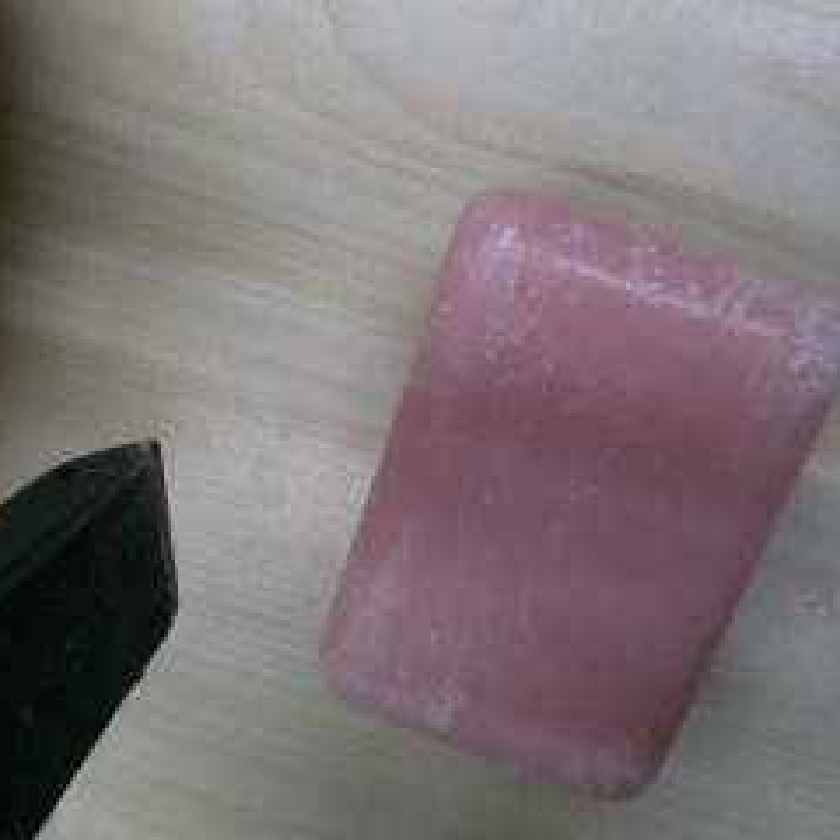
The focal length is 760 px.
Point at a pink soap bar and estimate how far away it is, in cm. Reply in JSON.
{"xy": [628, 372], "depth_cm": 9.5}
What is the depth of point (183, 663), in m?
0.147
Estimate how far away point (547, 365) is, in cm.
9.6
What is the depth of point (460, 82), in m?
0.119
